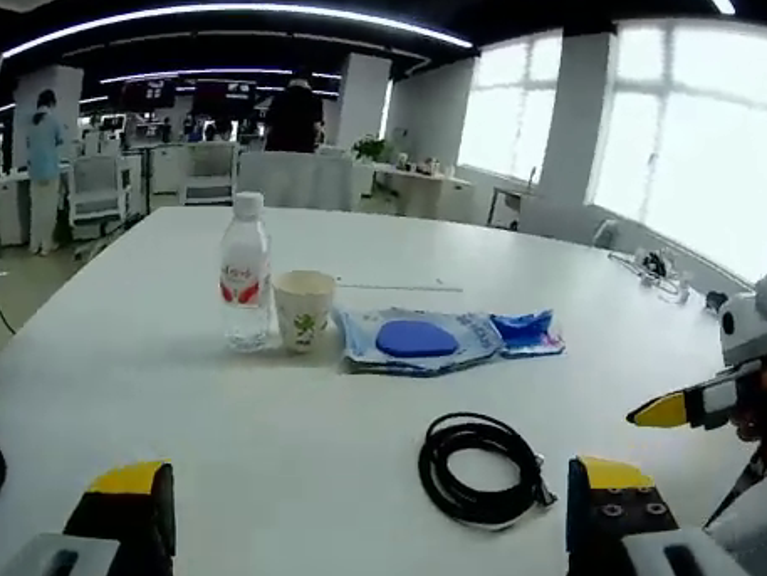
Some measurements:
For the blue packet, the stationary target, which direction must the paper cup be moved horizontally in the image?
right
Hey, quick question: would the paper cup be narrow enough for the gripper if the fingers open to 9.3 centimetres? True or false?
true
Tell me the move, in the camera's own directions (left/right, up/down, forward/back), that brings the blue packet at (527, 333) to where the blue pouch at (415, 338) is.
left 18.3 centimetres, down 0.0 centimetres, back 5.5 centimetres
